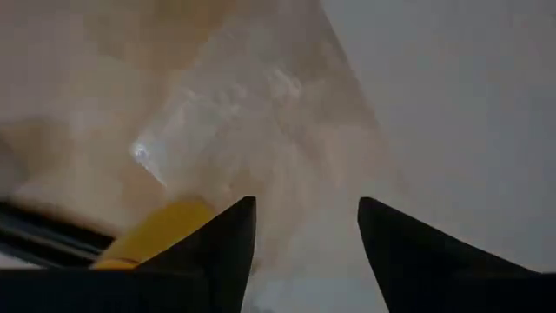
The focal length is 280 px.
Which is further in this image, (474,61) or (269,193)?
(269,193)

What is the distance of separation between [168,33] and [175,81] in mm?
38

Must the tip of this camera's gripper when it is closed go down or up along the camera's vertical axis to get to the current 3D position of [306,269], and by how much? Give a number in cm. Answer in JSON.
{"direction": "down", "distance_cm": 10.8}

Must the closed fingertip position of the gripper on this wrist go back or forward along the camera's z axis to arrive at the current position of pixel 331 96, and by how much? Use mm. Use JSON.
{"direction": "forward", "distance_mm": 122}

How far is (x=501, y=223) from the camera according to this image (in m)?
0.263

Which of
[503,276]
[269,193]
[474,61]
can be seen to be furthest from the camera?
[269,193]

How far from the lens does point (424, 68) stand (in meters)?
0.211

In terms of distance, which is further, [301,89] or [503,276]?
[301,89]

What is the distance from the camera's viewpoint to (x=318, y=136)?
0.249 metres

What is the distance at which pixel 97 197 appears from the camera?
31.3 centimetres

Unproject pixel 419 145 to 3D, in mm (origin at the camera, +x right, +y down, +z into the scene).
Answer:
(119, -11, 240)

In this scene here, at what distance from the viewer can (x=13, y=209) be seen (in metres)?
0.318

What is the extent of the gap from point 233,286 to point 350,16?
196mm

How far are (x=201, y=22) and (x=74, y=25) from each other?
0.363ft

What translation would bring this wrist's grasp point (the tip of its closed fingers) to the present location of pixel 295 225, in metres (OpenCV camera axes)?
(0.006, 0.051, 0.187)

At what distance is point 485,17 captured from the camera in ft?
0.619

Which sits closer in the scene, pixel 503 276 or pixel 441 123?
pixel 503 276

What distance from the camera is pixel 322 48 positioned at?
0.705 feet

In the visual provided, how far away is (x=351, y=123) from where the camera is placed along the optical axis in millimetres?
239

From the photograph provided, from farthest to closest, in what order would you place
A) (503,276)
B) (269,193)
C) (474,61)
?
(269,193) → (474,61) → (503,276)

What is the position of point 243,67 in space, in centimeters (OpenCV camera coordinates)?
(-3.0, -7.5, 22.9)

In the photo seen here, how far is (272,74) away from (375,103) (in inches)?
3.45

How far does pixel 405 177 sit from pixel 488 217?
0.091 metres

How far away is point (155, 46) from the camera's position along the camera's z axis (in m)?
0.229

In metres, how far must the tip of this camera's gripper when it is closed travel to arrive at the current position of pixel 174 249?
0.057

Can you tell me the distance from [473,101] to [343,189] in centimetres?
12.7

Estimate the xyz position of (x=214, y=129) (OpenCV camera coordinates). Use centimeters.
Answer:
(-6.1, -2.7, 25.9)
